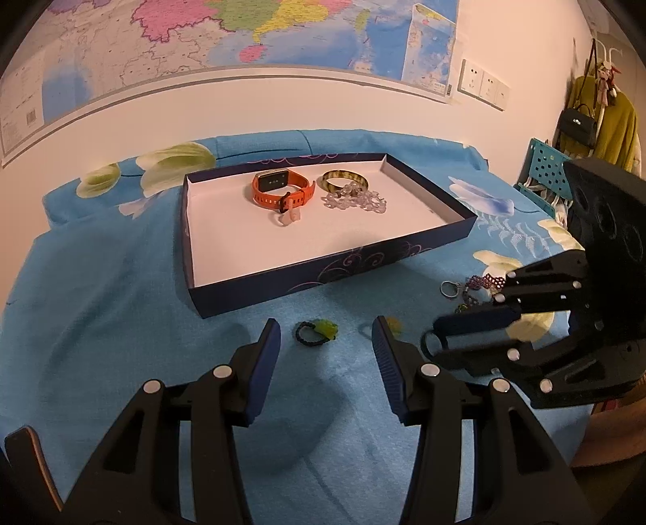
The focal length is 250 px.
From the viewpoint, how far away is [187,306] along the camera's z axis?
0.518ft

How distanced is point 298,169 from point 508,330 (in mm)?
304

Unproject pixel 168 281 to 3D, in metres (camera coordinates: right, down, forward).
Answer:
(-0.126, 0.017, 0.170)

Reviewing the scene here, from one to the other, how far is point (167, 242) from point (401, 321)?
21.6cm

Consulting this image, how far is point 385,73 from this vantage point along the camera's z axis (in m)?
0.345

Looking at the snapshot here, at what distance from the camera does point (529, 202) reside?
1.344ft

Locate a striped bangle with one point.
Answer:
[345, 179]

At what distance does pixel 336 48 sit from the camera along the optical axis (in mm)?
287

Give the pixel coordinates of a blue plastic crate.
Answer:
(545,169)

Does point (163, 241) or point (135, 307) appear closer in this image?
point (135, 307)

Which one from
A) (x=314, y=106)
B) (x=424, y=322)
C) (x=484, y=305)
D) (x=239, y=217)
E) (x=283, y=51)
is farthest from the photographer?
(x=314, y=106)

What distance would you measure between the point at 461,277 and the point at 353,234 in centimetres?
11.6

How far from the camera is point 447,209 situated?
11.25 inches

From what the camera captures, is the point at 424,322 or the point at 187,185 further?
the point at 187,185

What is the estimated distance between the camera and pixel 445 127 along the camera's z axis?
479 millimetres

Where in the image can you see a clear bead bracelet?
[355, 200]

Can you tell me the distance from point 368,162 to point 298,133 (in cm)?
12.0

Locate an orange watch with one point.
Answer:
[283, 187]

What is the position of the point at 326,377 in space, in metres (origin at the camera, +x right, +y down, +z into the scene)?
(0.001, 0.070, 0.137)

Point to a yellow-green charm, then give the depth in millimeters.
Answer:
(317, 332), 159 millimeters

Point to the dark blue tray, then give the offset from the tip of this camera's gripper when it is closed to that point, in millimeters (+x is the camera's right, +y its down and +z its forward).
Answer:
(323, 278), offset (-1, -21, 55)

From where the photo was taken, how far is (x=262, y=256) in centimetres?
20.5

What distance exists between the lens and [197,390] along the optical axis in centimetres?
6.5
